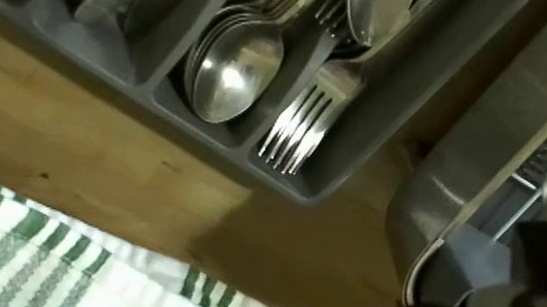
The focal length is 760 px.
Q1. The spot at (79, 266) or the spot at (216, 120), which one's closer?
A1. spot at (79, 266)

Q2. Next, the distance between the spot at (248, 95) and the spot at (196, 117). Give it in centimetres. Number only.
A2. 3.2

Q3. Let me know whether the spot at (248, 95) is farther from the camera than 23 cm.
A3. Yes.

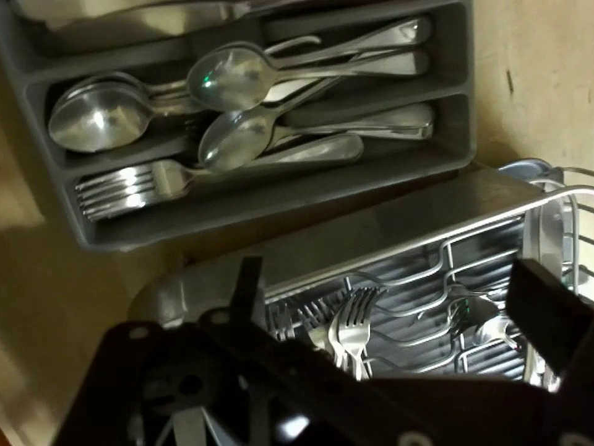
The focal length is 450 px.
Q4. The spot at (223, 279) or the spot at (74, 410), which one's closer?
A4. spot at (74, 410)

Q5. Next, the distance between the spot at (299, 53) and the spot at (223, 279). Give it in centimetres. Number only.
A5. 17.2

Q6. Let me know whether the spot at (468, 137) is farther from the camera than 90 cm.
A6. No.

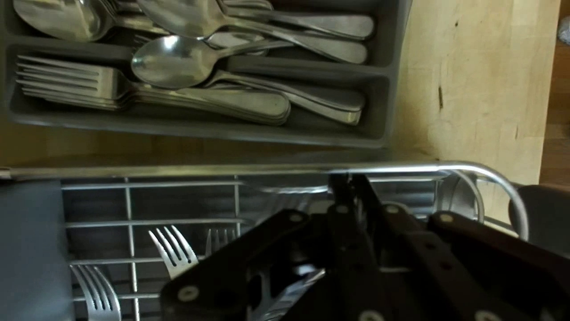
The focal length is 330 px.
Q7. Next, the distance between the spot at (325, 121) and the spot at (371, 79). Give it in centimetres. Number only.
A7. 5.6

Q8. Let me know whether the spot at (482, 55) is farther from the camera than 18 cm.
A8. Yes.

